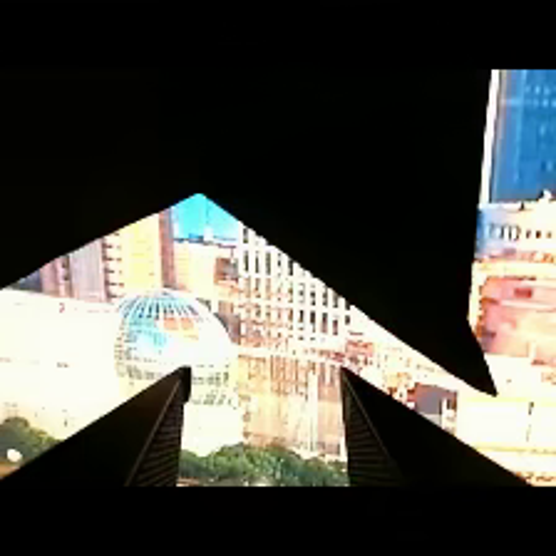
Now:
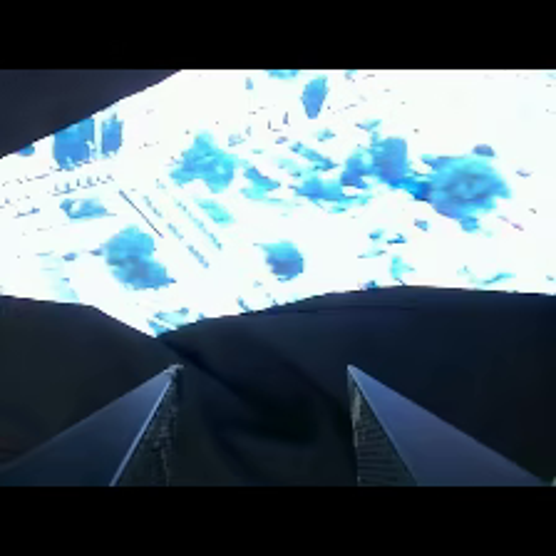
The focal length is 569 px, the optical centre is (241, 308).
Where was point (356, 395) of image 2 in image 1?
on the gripper
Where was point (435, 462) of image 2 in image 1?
on the gripper
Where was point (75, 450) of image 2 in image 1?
on the gripper
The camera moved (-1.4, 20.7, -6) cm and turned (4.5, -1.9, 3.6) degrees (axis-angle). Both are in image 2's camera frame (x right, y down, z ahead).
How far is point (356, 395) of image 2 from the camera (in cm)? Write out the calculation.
Same point in image 1: it moves with the camera, so can't triangulate
Depth by eye: about 16.0 cm
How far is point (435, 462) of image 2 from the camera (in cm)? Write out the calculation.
Same point in image 1: it moves with the camera, so can't triangulate
Depth by eye: about 11.1 cm
